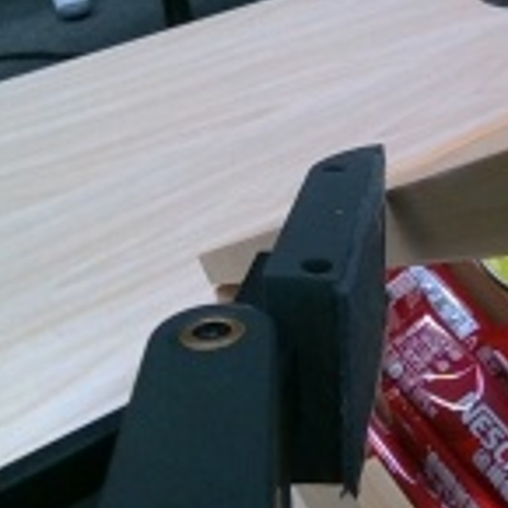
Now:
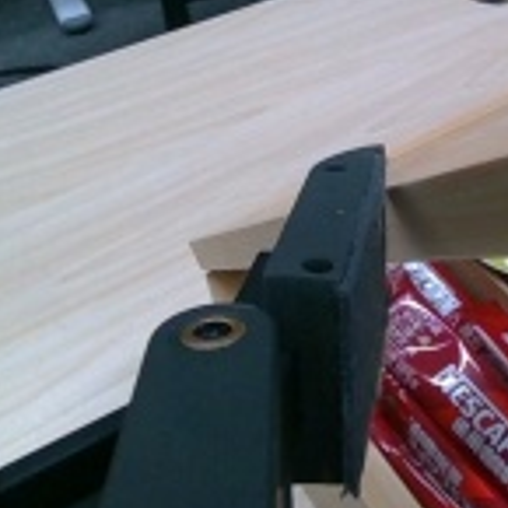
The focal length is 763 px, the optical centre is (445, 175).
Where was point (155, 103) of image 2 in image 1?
[159, 101]
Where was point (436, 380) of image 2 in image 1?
[454, 408]
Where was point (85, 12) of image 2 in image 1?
out of view
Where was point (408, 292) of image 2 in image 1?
[425, 313]
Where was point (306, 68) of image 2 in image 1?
[314, 68]
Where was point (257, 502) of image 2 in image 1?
on the gripper
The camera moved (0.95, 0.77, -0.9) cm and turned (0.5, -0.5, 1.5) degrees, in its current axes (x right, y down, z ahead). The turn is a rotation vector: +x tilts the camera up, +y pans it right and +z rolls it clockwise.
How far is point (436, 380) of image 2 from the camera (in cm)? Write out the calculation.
Same point in image 1: (454, 408)
Lens distortion: small
Corrected for the turn = (454, 408) rotated by (-0.5, 0.5, -1.5) degrees = (467, 415)
Disparity in y = 415 - 380 = 35 px
Pixels from centre = 415 - 175 = 240 px
Depth = (focal length · move down - pixels from centre · move ahead) / disparity = (763 · 0.77 - 240 · (-0.9)) / 35 = (587.51 - (-216)) / 35 = 803.51 / 35 = 23.0 cm
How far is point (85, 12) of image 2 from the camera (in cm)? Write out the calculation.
Same point in image 1: out of view, so can't triangulate
Depth by eye ≈ 171.0 cm
